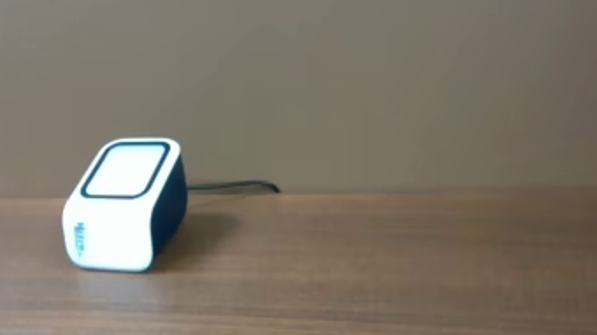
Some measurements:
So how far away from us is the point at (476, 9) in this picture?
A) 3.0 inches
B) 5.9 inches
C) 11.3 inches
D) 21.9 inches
D) 21.9 inches
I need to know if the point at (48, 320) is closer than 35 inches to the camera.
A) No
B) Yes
B) Yes
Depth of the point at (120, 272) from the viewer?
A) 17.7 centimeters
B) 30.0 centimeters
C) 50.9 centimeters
C) 50.9 centimeters
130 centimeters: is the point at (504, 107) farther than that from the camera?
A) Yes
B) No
B) No
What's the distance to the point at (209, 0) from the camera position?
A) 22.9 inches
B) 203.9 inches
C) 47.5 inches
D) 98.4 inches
A) 22.9 inches
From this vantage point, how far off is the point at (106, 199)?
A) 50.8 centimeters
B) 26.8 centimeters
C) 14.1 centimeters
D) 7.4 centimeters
A) 50.8 centimeters
